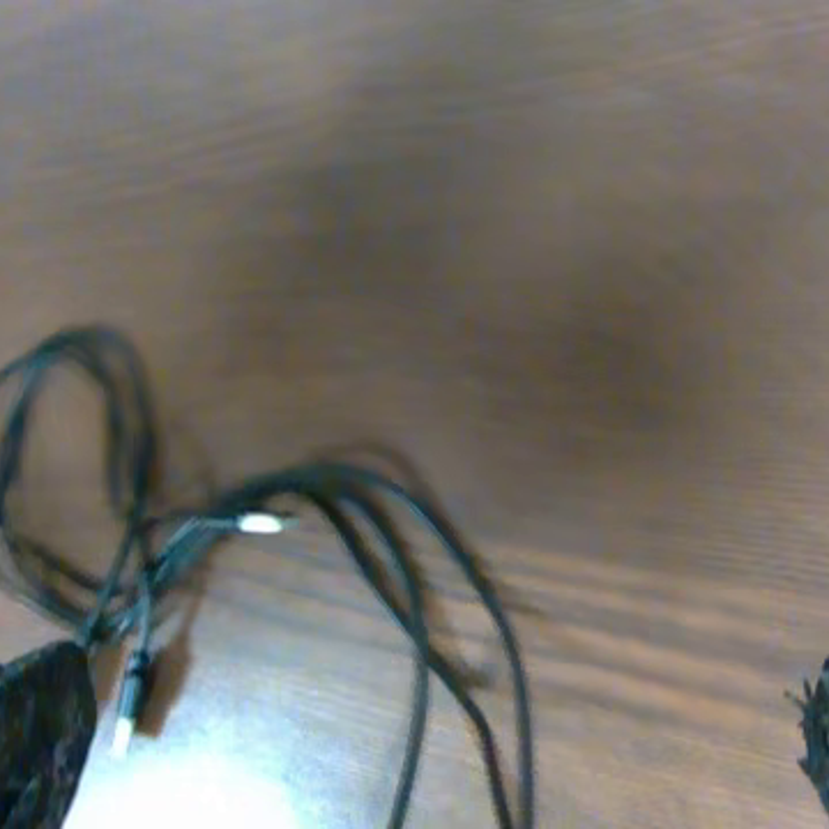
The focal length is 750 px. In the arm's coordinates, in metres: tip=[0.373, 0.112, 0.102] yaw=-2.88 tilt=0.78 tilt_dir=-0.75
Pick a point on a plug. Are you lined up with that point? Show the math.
Plug: pixel (139, 664)
Where the gripper would land if lowered vertically: (660, 632)
Offset right in the image: about -0.187 m
Offset up in the image: about -0.019 m
Image right, in the arm's axes = (cos(yaw), sin(yaw)) = (cos(-2.88), sin(-2.88)) = (-0.966, -0.259)
Image up, in the arm's axes = (-sin(yaw), cos(yaw)) = (0.259, -0.966)
Move = offset right * image right + offset up * image up = -0.187 * (-0.966, -0.259) + (-0.019) * (0.259, -0.966) = (0.176, 0.067) m
Goal = tip + move = (0.373, 0.112) + (0.176, 0.067) = (0.549, 0.179) m
Distance to move = sqrt(0.176^2 + 0.067^2) = 0.188 m
Lined up (within 0.02 m)? 0.188 >= 0.02, so no
